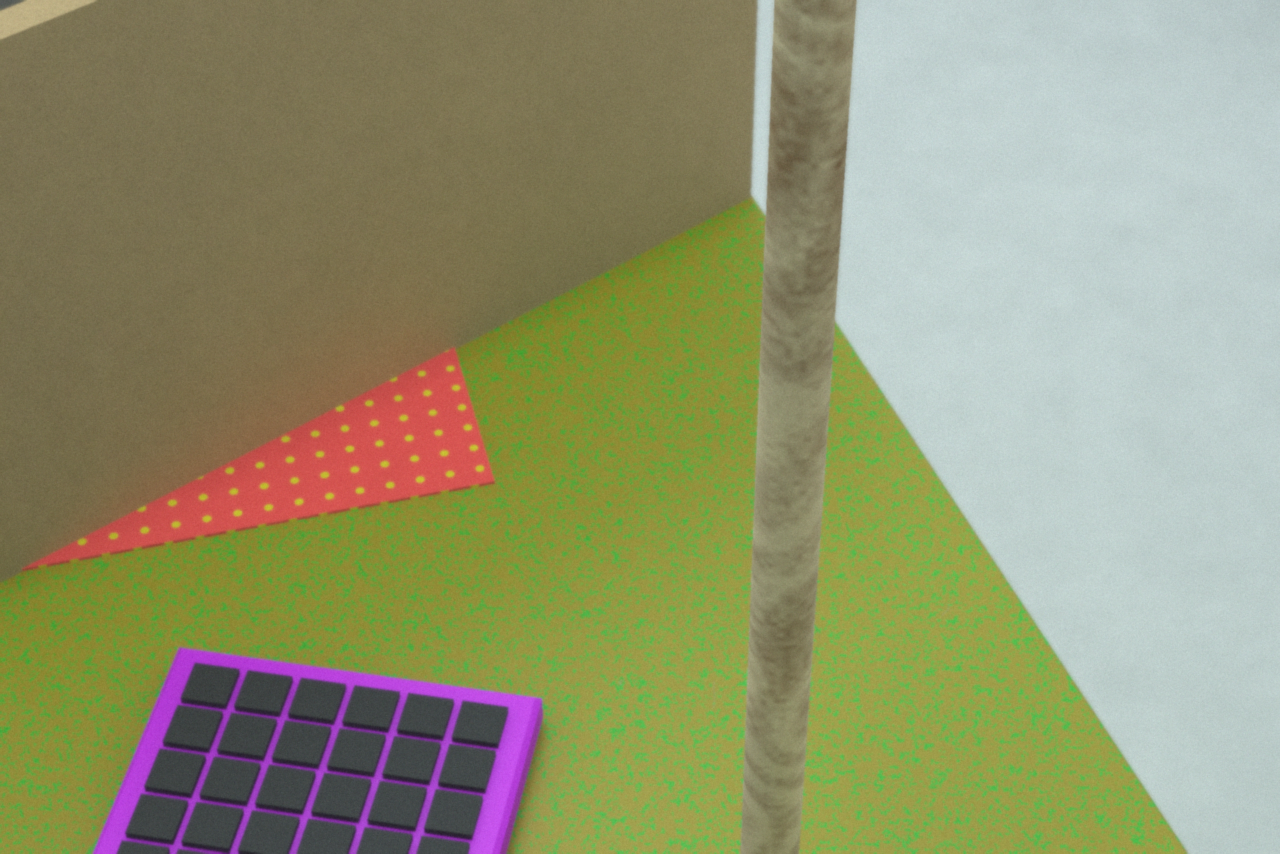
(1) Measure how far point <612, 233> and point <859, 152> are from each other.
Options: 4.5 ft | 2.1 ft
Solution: 4.5 ft
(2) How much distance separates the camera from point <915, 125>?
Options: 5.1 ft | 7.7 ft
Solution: 7.7 ft
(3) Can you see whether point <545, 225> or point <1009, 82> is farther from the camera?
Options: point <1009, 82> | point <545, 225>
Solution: point <1009, 82>
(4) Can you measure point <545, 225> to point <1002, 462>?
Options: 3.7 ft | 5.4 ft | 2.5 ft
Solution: 3.7 ft
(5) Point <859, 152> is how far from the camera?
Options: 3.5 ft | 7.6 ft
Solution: 7.6 ft
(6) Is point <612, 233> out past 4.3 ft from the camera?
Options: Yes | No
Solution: No
